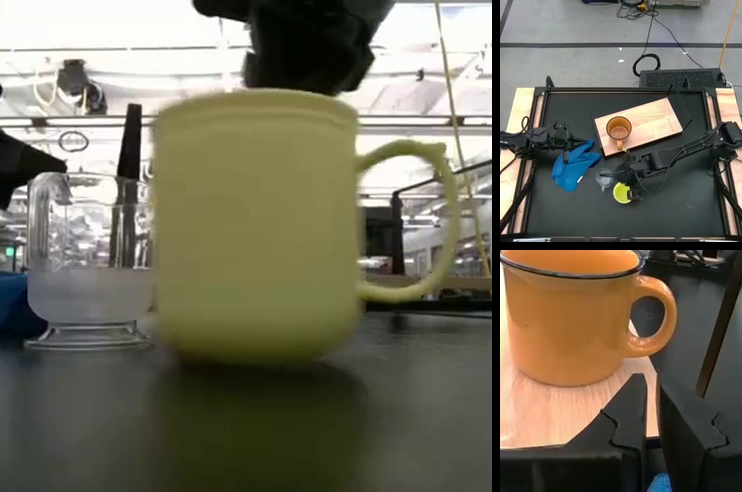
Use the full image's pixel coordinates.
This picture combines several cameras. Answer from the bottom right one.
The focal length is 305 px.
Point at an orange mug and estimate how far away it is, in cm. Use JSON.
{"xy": [571, 305], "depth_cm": 19.7}
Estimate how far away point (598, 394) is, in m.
0.235
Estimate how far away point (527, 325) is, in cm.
21.2
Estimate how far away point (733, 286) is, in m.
0.157
